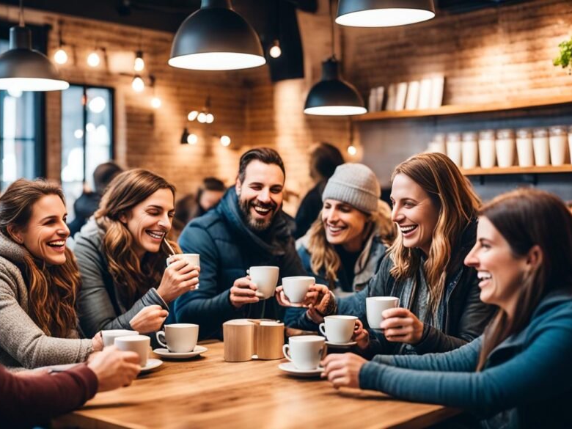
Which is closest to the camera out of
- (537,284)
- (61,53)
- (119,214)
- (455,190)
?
(537,284)

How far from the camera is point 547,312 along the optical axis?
2034mm

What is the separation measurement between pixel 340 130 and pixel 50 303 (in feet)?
19.2

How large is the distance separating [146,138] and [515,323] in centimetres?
674

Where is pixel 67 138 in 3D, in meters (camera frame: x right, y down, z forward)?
(-2.15, -0.74, 7.94)

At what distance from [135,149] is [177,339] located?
5814 millimetres

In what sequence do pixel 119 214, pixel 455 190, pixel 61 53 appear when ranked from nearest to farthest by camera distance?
pixel 455 190 → pixel 119 214 → pixel 61 53

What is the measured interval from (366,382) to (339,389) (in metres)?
0.16

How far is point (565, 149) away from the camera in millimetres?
6334

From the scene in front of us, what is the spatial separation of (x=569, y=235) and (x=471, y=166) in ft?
16.1

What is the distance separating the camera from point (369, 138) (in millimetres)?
8293

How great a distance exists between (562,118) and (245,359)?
189 inches

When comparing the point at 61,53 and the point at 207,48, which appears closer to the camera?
the point at 207,48

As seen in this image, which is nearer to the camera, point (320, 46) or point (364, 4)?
point (364, 4)

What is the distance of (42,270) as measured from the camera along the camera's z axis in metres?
2.89

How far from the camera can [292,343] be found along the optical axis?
252 cm

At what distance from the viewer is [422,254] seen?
3061 millimetres

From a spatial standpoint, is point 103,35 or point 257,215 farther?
point 103,35

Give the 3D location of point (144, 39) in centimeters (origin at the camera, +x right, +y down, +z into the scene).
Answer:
(-147, -182, 840)

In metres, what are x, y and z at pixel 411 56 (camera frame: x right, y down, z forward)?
(1.22, -1.54, 7.91)

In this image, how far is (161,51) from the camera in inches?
337

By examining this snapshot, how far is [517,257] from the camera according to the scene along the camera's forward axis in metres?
2.11

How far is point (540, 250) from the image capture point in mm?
2083
